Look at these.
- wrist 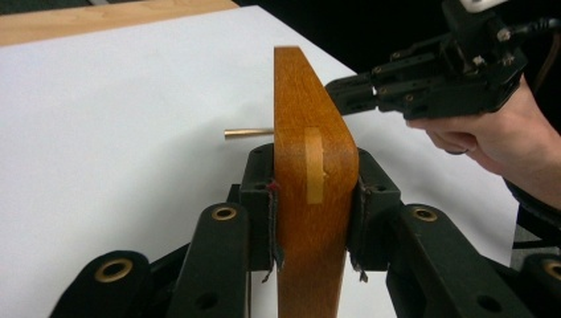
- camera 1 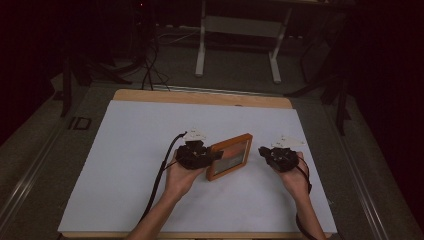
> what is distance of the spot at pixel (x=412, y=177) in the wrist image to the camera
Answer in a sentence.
The camera sees the spot at pixel (x=412, y=177) in the wrist image at a depth of 0.336 m.
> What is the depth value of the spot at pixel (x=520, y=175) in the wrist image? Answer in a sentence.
The spot at pixel (x=520, y=175) in the wrist image has a depth from the camera of 0.244 m.
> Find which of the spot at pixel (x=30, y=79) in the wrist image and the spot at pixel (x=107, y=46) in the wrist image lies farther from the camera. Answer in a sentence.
Between the spot at pixel (x=107, y=46) in the wrist image and the spot at pixel (x=30, y=79) in the wrist image, the one that lies farther from the camera is the spot at pixel (x=107, y=46) in the wrist image.
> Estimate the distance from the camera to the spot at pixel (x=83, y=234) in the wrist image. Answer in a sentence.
The distance from the camera to the spot at pixel (x=83, y=234) in the wrist image is 0.192 m.
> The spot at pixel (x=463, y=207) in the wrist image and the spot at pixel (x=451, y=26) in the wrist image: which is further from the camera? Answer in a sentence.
In terms of distance to the camera, between the spot at pixel (x=463, y=207) in the wrist image and the spot at pixel (x=451, y=26) in the wrist image the larger belongs to the spot at pixel (x=463, y=207) in the wrist image.
